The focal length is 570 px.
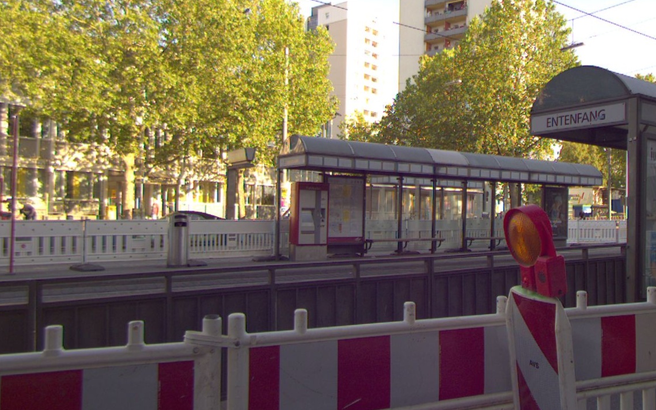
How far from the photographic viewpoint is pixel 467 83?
142ft

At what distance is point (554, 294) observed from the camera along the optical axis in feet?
18.3

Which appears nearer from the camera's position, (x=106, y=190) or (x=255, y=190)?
(x=106, y=190)

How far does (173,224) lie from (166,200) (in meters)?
35.4

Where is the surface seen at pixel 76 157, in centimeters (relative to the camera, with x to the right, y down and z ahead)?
(-1697, -313, 4152)

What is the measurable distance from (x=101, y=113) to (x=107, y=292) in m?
27.5

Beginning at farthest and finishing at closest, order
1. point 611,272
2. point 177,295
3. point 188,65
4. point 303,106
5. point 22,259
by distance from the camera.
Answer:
point 303,106 > point 188,65 > point 22,259 > point 177,295 > point 611,272

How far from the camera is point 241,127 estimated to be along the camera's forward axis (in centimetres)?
3375

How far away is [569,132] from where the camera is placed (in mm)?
8014

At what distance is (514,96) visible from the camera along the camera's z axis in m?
42.7

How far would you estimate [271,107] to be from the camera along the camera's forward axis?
123 feet

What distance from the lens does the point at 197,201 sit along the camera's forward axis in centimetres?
4992

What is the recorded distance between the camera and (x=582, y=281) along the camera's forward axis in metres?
5.75

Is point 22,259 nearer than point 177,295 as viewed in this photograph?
No

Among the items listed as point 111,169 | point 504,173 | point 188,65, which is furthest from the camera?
point 111,169

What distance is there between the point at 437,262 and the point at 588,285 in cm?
894

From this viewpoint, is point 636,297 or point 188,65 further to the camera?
point 188,65

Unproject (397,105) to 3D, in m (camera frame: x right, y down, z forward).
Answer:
(6.44, -8.83, 51.52)

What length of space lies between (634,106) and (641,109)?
13 cm

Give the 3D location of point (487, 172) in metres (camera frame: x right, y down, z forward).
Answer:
(4.81, -0.94, 16.60)

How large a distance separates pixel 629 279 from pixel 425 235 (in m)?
10.8

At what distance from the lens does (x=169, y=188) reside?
50569 millimetres

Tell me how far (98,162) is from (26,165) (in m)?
4.53
